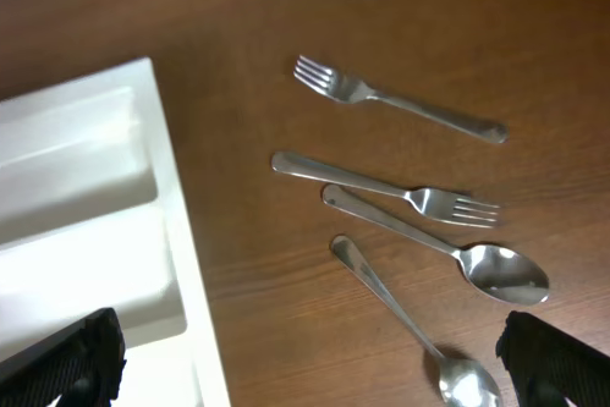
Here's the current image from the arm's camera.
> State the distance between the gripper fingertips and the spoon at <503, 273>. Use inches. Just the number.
11.0
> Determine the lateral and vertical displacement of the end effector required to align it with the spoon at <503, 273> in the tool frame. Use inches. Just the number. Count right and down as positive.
[6.2, 5.0]
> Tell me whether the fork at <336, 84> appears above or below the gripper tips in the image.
above
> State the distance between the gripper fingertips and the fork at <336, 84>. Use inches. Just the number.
11.4
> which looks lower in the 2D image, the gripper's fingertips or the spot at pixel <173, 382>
the spot at pixel <173, 382>
